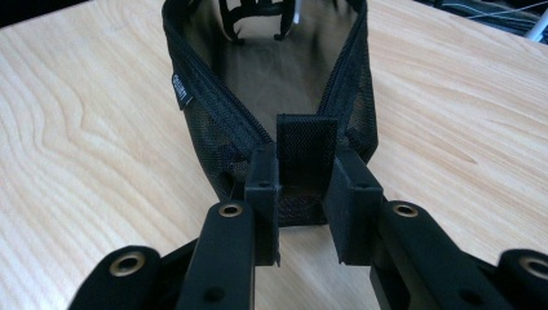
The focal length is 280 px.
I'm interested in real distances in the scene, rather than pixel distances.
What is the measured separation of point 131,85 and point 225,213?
204 millimetres

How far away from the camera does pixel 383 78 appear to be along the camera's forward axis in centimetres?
23.5

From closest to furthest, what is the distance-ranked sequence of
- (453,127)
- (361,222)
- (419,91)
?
1. (361,222)
2. (453,127)
3. (419,91)

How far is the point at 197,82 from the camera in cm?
11.5

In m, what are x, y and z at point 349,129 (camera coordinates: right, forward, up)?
(0.030, 0.111, 0.010)

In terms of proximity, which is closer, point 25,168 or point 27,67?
point 25,168

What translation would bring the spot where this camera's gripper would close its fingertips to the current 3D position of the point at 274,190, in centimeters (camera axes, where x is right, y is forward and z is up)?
(-0.9, -3.9, -0.3)

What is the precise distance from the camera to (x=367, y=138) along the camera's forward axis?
0.375 feet

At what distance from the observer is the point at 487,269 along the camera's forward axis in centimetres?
6.3

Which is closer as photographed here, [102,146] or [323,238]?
[323,238]

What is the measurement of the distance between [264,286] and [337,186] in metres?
0.077

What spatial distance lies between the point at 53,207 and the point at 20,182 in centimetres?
3.4

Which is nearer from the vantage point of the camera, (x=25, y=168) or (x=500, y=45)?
(x=25, y=168)

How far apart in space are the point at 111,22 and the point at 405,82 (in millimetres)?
299

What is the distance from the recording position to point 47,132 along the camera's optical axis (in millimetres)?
197

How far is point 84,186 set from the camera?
0.170 m

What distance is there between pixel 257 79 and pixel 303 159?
0.153 metres

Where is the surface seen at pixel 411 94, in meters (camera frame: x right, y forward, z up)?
(0.110, 0.222, 0.047)

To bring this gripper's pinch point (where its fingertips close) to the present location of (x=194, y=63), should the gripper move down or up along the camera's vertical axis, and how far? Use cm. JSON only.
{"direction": "up", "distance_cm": 4.4}

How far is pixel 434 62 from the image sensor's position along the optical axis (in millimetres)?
249

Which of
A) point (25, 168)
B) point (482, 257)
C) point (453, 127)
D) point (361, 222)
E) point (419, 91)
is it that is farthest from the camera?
point (419, 91)

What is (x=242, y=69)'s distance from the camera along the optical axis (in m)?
0.237

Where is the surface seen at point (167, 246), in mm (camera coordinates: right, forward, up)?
(-56, 147, -48)

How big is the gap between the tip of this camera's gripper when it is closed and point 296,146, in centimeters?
2.6

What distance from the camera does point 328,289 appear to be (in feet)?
0.439

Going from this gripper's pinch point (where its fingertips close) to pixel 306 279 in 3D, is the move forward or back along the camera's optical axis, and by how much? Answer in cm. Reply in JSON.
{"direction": "forward", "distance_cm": 2.4}
